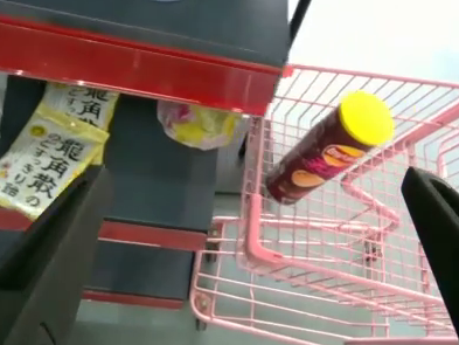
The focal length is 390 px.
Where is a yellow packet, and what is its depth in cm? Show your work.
Location: (56, 146)
Endpoints: (9, 207), (76, 122)
Size in the image = √((76 - 9)² + (207 - 122)²) = 108 px
Physical size ≈ 17.4 cm
Depth = focal length · physical size / size in the image = 390 · 17.4 / 108 = 62.8 cm
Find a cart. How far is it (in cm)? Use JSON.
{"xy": [298, 297], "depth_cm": 113.6}
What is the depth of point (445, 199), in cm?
10.6
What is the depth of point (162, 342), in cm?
103.9
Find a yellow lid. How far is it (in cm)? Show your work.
Location: (364, 116)
Endpoints: (345, 97), (388, 140)
Size in the image = √((388 - 345)² + (140 - 97)²) = 61 px
Physical size ≈ 6.5 cm
Depth = focal length · physical size / size in the image = 390 · 6.5 / 61 = 41.6 cm
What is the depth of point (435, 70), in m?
1.736
